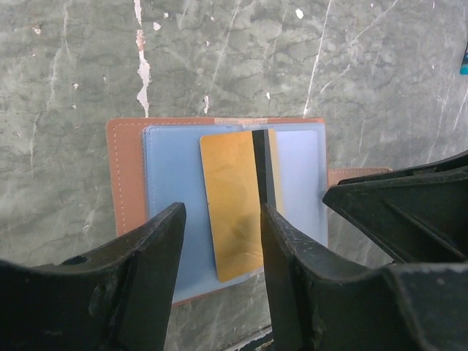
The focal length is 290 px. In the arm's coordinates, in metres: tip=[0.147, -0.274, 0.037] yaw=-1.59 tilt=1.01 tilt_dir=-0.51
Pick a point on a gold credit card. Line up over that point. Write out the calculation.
Gold credit card: at (230, 191)
Where the gripper would land: (215, 209)
Offset right in the image ≈ 0.009 m
Offset up in the image ≈ 0.010 m
Image right, in the arm's axes = (cos(yaw), sin(yaw)) = (cos(-1.59), sin(-1.59)) = (-0.019, -1.000)
Image up, in the arm's axes = (-sin(yaw), cos(yaw)) = (1.000, -0.019)
Move = offset right × image right + offset up × image up = 0.009 × (-0.019, -1.000) + 0.010 × (1.000, -0.019) = (0.010, -0.009) m
New position = tip + move = (0.147, -0.274) + (0.010, -0.009) = (0.157, -0.283) m
Distance to move = √(0.010² + (-0.009)²) = 0.013 m
Lined up to begin with (within 0.02 m)? 0.013 < 0.02, so yes
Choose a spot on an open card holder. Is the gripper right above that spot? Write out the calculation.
Open card holder: at (170, 191)
Where the gripper would land: (215, 209)
Offset right in the image ≈ -0.026 m
Offset up in the image ≈ 0.010 m
Image right, in the arm's axes = (cos(yaw), sin(yaw)) = (cos(-1.59), sin(-1.59)) = (-0.019, -1.000)
Image up, in the arm's axes = (-sin(yaw), cos(yaw)) = (1.000, -0.019)
Move = offset right × image right + offset up × image up = -0.026 × (-0.019, -1.000) + 0.010 × (1.000, -0.019) = (0.010, 0.026) m
New position = tip + move = (0.147, -0.274) + (0.010, 0.026) = (0.157, -0.248) m
Distance to move = √(0.010² + 0.026²) = 0.028 m
Lined up (within 0.02 m)? 0.028 ≥ 0.02, so no
